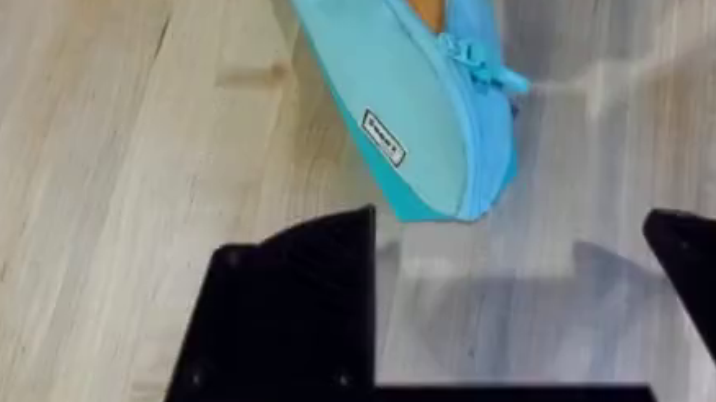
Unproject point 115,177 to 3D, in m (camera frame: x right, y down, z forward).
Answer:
(-0.151, -0.015, 0.376)

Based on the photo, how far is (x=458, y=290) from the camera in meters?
0.332

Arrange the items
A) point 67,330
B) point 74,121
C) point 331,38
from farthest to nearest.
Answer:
1. point 74,121
2. point 67,330
3. point 331,38

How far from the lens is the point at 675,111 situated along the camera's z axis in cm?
33.7

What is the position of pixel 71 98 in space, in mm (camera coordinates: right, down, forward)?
(-187, -67, 393)

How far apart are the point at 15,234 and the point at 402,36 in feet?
0.885

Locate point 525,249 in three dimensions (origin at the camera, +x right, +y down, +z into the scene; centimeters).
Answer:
(9.4, 2.7, 33.2)

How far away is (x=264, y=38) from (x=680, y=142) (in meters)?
0.261

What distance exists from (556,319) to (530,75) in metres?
0.143

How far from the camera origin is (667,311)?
0.314 m

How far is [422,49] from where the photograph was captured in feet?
0.909

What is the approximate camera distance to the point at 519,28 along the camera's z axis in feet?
1.186

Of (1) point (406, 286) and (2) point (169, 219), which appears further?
(2) point (169, 219)

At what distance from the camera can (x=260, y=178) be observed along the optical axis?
0.363 metres

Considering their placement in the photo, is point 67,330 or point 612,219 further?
point 67,330

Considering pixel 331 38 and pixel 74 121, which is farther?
pixel 74 121

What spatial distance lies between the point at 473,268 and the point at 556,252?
0.154 feet

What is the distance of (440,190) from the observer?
0.993ft

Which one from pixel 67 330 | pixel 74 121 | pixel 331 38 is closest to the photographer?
pixel 331 38

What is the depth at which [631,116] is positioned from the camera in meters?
0.340

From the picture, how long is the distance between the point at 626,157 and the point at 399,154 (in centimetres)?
13.4

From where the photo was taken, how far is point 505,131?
306 mm

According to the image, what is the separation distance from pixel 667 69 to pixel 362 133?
18.5cm
